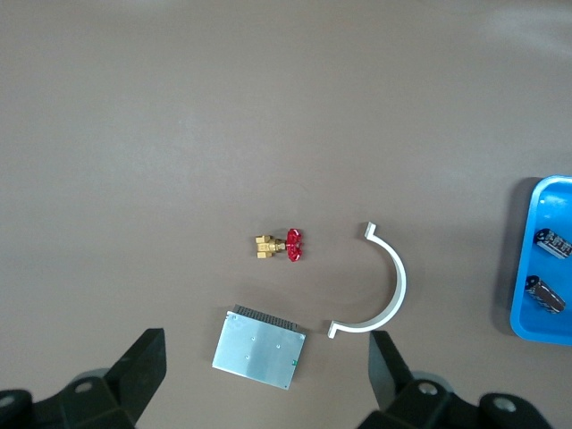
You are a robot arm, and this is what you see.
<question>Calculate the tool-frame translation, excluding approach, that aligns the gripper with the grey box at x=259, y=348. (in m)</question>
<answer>To line the gripper up with the grey box at x=259, y=348 in its own frame, it should move 0.037 m to the left and 0.178 m down.</answer>
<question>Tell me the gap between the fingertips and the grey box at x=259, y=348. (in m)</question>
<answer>I estimate 0.415 m.</answer>
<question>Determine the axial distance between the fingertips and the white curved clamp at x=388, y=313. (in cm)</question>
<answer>Roughly 38.4 cm ahead of the tips.</answer>
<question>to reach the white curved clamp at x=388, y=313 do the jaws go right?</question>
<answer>Yes.</answer>
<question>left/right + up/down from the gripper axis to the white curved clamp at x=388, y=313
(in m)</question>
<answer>Move 0.170 m to the right and 0.125 m down.</answer>
